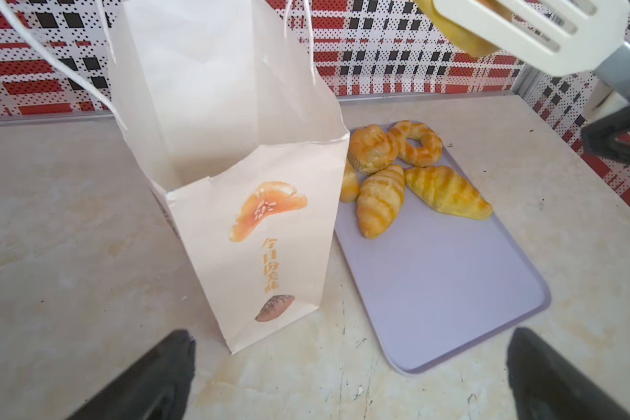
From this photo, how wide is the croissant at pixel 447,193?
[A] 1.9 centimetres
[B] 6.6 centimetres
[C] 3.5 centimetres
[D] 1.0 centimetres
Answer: B
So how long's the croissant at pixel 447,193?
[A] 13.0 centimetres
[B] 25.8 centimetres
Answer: A
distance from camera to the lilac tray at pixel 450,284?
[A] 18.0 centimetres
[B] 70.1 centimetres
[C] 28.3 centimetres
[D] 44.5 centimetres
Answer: D
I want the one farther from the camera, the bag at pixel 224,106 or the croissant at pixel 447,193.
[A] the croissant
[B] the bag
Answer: A
